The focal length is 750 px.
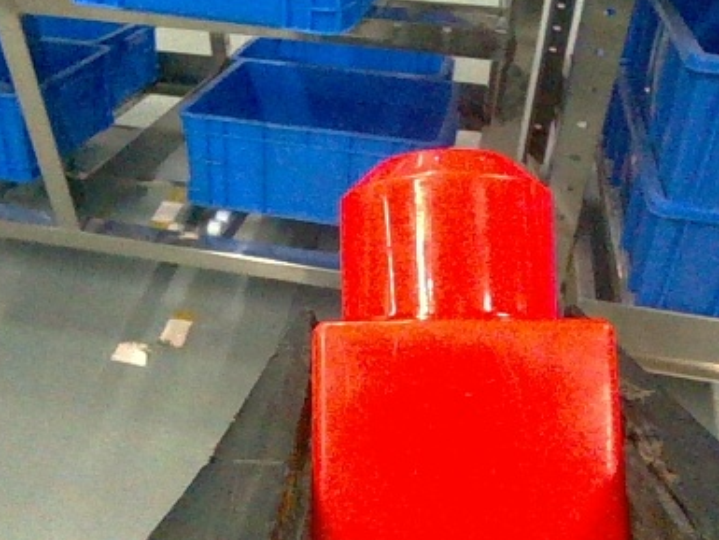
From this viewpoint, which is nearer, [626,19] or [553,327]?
[553,327]

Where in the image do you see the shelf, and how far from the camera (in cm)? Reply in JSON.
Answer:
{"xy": [19, 77], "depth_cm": 99.9}

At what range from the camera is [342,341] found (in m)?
0.077

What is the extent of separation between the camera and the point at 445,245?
0.081 metres

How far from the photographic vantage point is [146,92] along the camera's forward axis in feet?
5.706

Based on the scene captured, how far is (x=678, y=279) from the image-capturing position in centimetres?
93.0

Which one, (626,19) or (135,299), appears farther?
(135,299)

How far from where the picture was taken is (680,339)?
0.966m

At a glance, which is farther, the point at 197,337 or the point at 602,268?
the point at 197,337

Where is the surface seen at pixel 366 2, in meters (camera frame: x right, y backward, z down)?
(0.008, -0.827, -0.301)

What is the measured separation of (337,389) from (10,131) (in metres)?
1.315

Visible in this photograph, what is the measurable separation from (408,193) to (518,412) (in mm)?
26

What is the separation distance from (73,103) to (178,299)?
418 millimetres

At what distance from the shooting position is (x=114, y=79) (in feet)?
5.078

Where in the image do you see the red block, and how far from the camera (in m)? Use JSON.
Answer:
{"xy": [467, 454], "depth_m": 0.075}

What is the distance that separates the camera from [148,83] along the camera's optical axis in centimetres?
172.7

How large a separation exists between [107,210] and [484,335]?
1304 mm

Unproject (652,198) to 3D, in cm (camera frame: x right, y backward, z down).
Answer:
(34.1, -87.4, -8.3)

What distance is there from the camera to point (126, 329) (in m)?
1.396
